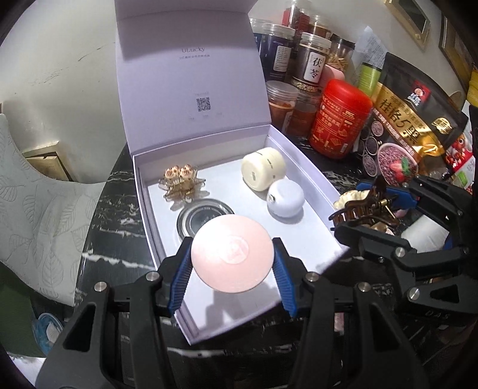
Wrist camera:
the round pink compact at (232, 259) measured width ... 0.05 meters.
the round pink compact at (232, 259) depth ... 0.10 meters.
